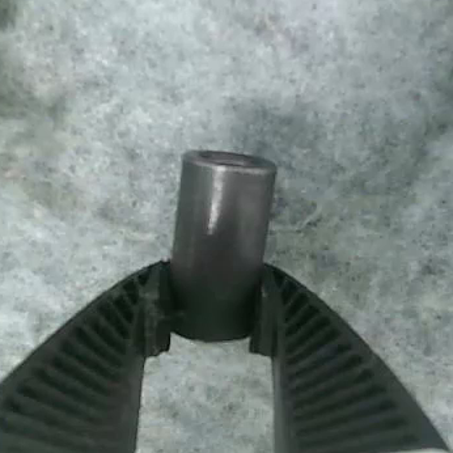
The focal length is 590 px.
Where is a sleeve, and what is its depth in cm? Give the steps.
Location: (220, 225)
Opposite edges: (173, 241), (263, 252)
Size in the image = √((263 - 173)² + (252 - 241)²) = 91 px
Physical size ≈ 1.8 cm
Distance from the camera = focal length · physical size / size in the image = 590 · 1.8 / 91 = 11.7 cm
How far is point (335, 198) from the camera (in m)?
0.130
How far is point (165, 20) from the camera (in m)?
0.123
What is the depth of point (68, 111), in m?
0.126
